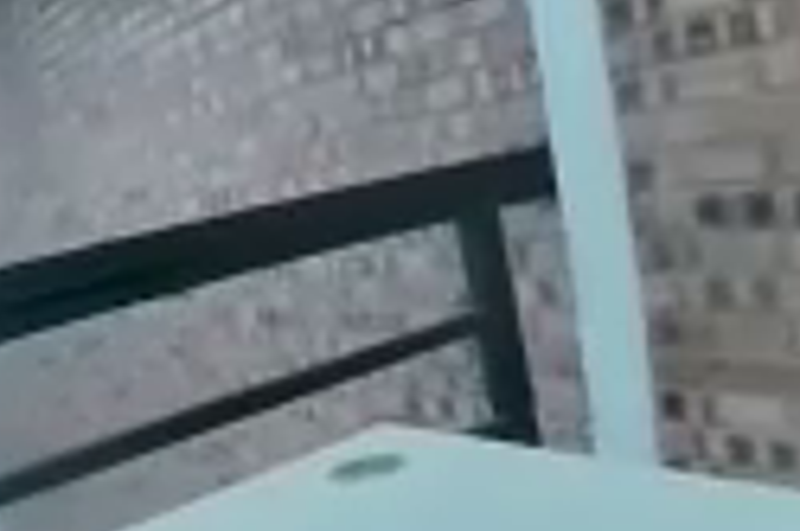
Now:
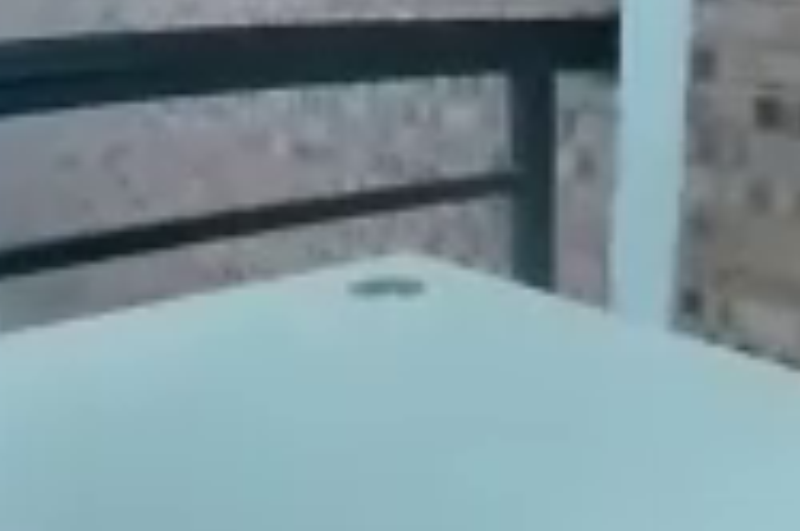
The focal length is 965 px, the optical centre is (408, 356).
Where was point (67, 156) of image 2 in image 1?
[48, 362]
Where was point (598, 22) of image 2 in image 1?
[531, 153]
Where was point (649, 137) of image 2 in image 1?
[600, 257]
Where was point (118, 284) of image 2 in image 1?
[112, 474]
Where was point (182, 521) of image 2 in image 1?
out of view
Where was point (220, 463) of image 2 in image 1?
out of view
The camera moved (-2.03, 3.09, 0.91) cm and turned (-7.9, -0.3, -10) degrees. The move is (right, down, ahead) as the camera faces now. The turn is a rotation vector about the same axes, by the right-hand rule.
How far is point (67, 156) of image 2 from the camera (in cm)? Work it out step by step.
Same point in image 1: (48, 362)
Lens distortion: too large to triangulate
Depth by eye: about 404.3 cm
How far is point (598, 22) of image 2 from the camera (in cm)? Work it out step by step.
Same point in image 1: (531, 153)
Lens distortion: too large to triangulate
Depth by eye: about 143.8 cm
